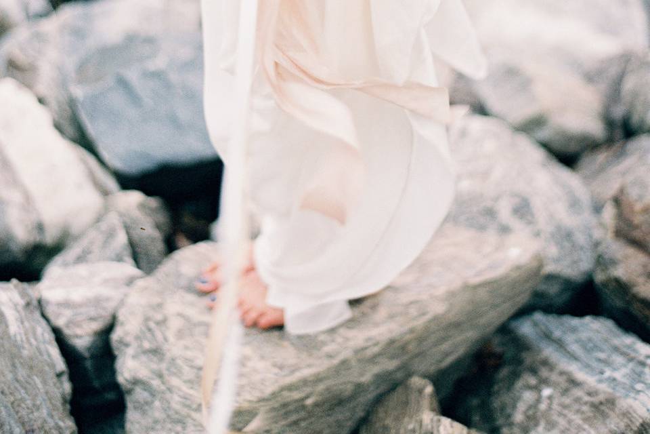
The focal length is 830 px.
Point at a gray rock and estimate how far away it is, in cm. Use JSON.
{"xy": [525, 202], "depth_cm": 171.6}
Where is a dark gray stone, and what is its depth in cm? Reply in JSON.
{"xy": [143, 226], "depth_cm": 169.1}
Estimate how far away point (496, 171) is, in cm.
177.7
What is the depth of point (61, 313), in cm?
142.6
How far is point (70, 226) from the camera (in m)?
1.682
